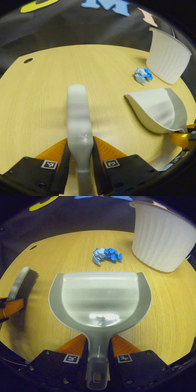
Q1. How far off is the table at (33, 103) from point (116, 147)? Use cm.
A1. roughly 24.2 cm

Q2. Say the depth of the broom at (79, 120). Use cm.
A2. Close to 12.0 cm.

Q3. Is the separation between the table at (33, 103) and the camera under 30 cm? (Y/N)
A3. Y.

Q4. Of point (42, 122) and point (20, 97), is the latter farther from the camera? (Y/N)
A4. Y.

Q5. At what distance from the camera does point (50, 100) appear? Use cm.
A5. Close to 20.3 cm.

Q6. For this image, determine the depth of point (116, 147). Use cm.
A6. Around 15.9 cm.

